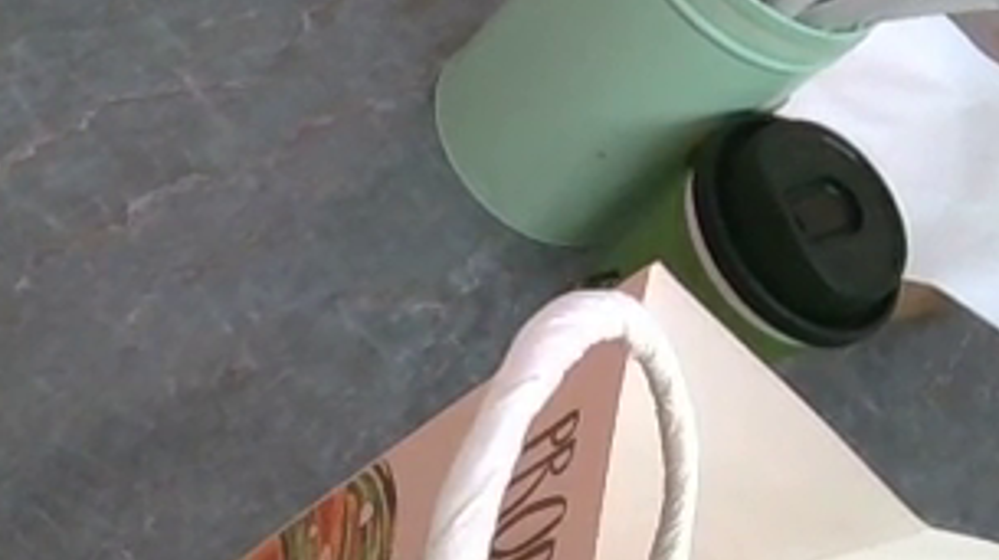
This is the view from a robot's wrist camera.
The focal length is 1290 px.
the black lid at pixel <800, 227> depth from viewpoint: 438 mm
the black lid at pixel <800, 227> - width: 84 mm
